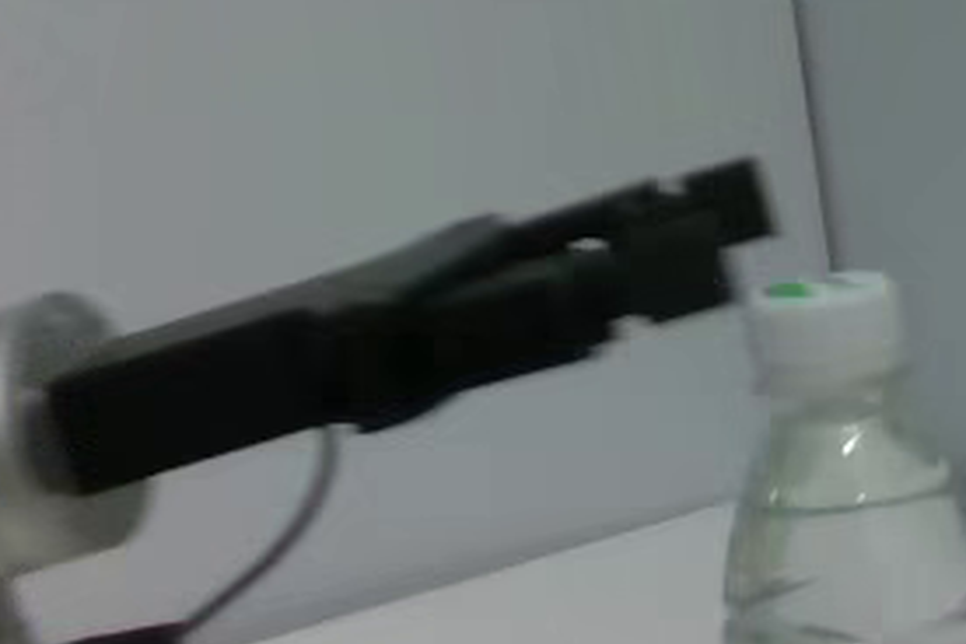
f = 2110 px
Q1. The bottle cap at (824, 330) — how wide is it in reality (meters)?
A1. Approximately 0.030 m.

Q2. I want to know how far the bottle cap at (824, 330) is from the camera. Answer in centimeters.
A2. I'd say 41.8 cm.

